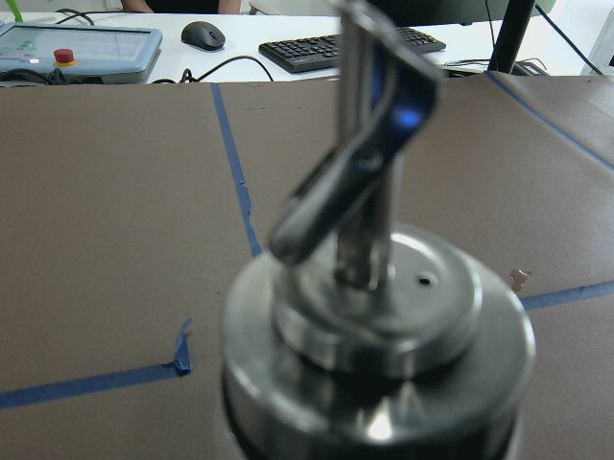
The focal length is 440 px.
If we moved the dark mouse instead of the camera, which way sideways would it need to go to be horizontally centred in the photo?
right
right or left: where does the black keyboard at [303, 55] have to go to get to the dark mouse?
left
